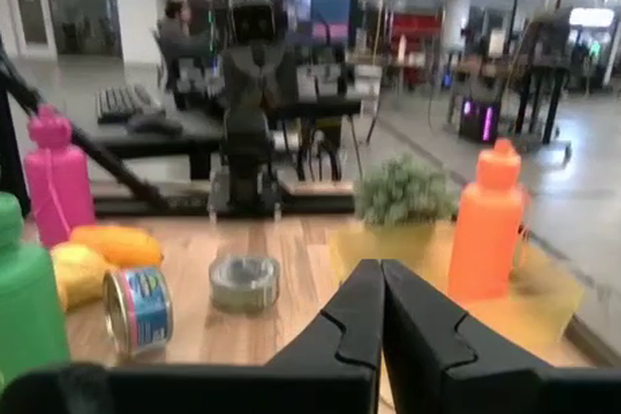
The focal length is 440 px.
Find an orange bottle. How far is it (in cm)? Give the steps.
Location: (492, 197)
Endpoints: (459, 217), (517, 226)
Size in pixels = sqrt((517 - 459)^2 + (226 - 217)^2) = 59 px
True size: about 6.8 cm
Distance = focal length * true size / size in pixels = 440 * 6.8 / 59 = 50.7 cm
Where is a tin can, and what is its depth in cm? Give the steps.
Location: (139, 309)
Endpoints: (134, 268), (142, 351)
Size in pixels = sqrt((142 - 134)^2 + (351 - 268)^2) = 83 px
True size: about 7.7 cm
Distance = focal length * true size / size in pixels = 440 * 7.7 / 83 = 40.8 cm
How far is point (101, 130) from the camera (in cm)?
99.8
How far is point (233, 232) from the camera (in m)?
0.70
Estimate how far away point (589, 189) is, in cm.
379.3
